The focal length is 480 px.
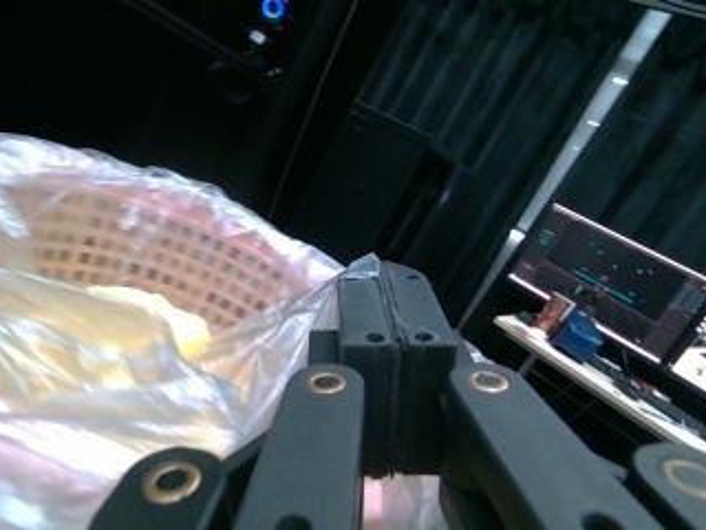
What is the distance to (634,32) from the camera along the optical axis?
193.3 centimetres

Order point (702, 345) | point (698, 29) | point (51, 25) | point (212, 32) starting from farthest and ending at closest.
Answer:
point (698, 29) > point (702, 345) > point (212, 32) > point (51, 25)

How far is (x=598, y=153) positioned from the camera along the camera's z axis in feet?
6.46

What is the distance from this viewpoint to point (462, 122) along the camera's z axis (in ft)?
7.30

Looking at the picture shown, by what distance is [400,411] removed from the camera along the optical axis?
0.08m

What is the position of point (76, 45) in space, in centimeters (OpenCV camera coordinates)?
(-66.5, -52.8, 112.0)

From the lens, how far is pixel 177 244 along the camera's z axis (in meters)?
0.31

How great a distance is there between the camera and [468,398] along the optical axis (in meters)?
0.07

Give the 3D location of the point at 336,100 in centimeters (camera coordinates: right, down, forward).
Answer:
(-5.4, -52.9, 154.1)

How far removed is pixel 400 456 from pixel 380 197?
164.4 centimetres

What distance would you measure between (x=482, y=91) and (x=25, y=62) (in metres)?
1.77

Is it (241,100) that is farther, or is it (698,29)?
(698,29)

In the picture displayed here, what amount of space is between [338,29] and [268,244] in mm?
1382

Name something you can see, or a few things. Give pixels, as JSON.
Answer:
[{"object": "film", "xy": [290, 299]}]

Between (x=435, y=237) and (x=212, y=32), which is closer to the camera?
(x=212, y=32)

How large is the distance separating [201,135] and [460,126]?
4.093 feet

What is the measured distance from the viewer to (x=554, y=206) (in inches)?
73.68

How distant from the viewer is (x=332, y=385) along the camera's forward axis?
0.231ft
